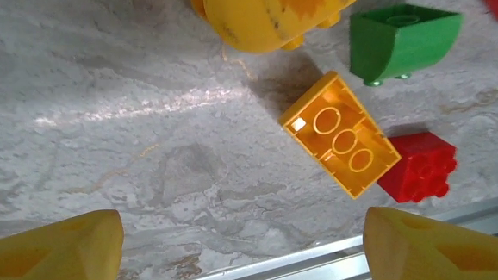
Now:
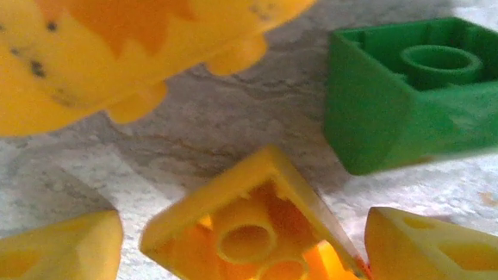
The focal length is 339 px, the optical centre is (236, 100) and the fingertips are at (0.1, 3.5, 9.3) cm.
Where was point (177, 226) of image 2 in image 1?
[294, 115]
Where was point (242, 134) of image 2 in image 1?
[310, 75]
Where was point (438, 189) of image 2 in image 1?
[414, 104]
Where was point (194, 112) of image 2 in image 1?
[288, 63]
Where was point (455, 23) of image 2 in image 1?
[406, 6]
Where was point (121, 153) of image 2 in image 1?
[252, 91]
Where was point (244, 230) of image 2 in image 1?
[326, 112]
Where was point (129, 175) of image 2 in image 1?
[254, 104]
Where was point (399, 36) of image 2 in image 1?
[382, 14]
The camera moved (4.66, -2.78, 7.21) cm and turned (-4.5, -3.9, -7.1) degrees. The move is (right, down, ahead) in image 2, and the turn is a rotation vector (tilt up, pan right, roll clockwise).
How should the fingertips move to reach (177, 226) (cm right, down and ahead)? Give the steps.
Same point in image 1: (294, 115)
Lens distortion: small
Corrected for the turn = (294, 115) rotated by (4.5, 3.9, 7.1) degrees = (317, 97)
Disparity in x = 317 - 177 = 140 px
Pixels from centre = 317 - 236 = 81 px
Depth = (focal length · move right - pixels from centre · move ahead) / disparity = (339 · 4.66 - 81 · 7.21) / 140 = (1579.74 - 584.01) / 140 = 995.73 / 140 = 7.1 cm
Right of the camera = (x - centre x) · depth / focal length = (177 - 236) · 7.1 / 339 = -1.2 cm
Down from the camera = (y - centre y) · depth / focal length = (226 - 100) · 7.1 / 339 = 2.6 cm
From the fingertips = (right, down, depth) - fingertips = (-1.2, 2.6, 7.1) - (0.1, 3.5, 9.3) = (-1.3, -0.9, -2.2) cm
Would the fingertips close on that exact spot? maybe
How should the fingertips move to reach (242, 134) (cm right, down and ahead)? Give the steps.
Same point in image 1: (310, 75)
Lens distortion: small
Corrected for the turn = (310, 75) rotated by (4.5, 3.9, 7.1) degrees = (340, 58)
Disparity in x = 340 - 242 = 98 px
Pixels from centre = 340 - 236 = 104 px
Depth = (focal length · move right - pixels from centre · move ahead) / disparity = (339 · 4.66 - 104 · 7.21) / 98 = (1579.74 - 749.84) / 98 = 829.9 / 98 = 8.5 cm
Right of the camera = (x - centre x) · depth / focal length = (242 - 236) · 8.5 / 339 = 0.2 cm
Down from the camera = (y - centre y) · depth / focal length = (134 - 100) · 8.5 / 339 = 0.9 cm
From the fingertips = (right, down, depth) - fingertips = (0.2, 0.9, 8.5) - (0.1, 3.5, 9.3) = (0.1, -2.6, -0.8) cm
Would the fingertips close on that exact spot? no
